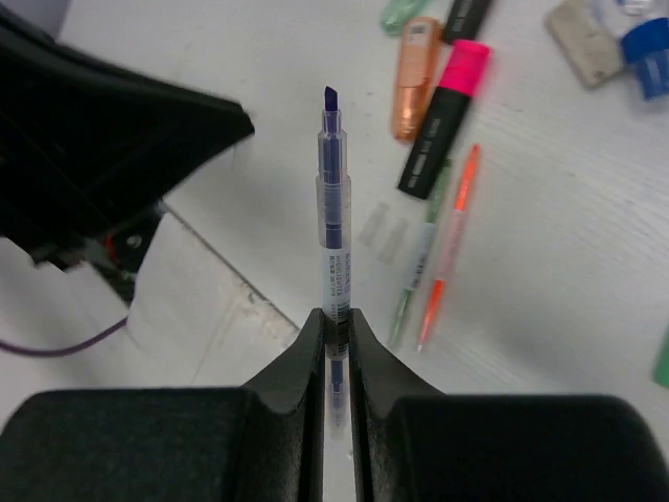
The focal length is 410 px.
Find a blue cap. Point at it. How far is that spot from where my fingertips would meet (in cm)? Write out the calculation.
Where the fingertips would meet: at (338, 306), depth ≈ 14.9 cm
Blue cap: at (644, 46), depth ≈ 20.8 cm
Forward = object depth - fingertip depth = 20.8 - 14.9 = 5.9 cm
Right of the fingertips ≈ 15.6 cm
Down from the fingertips ≈ -12.6 cm
Straight-line distance = √(forward² + right² + down²) = √(5.9² + 15.6² + (-12.6)²) = 20.9 cm
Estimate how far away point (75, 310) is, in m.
0.50
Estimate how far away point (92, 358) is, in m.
0.48
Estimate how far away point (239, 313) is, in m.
0.36
